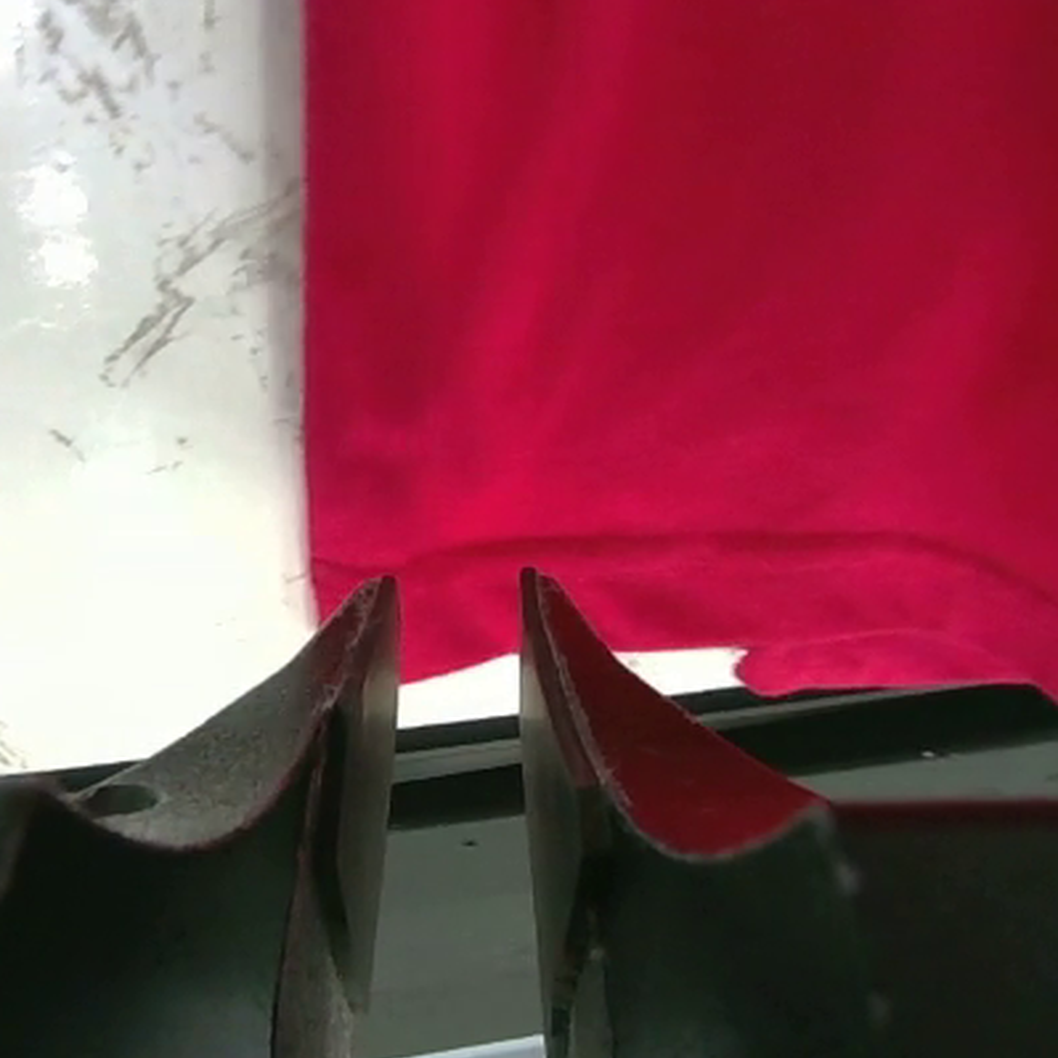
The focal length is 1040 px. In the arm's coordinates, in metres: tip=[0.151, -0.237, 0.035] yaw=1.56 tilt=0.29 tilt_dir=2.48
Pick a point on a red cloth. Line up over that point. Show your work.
Red cloth: at (804, 205)
Spot straight below the gripper: (423, 495)
Offset right in the image ≈ 0.058 m
Offset up in the image ≈ 0.046 m
Image right, in the arm's axes = (cos(yaw), sin(yaw)) = (cos(1.56), sin(1.56)) = (0.011, 1.000)
Image up, in the arm's axes = (-sin(yaw), cos(yaw)) = (-1.000, 0.011)
Move = offset right × image right + offset up × image up = 0.058 × (0.011, 1.000) + 0.046 × (-1.000, 0.011) = (-0.045, 0.059) m
New position = tip + move = (0.151, -0.237) + (-0.045, 0.059) = (0.106, -0.178) m
Length of the move = √((-0.045)² + 0.059²) = 0.074 m
Lined up to begin with (within 0.02 m)? 0.074 ≥ 0.02, so no
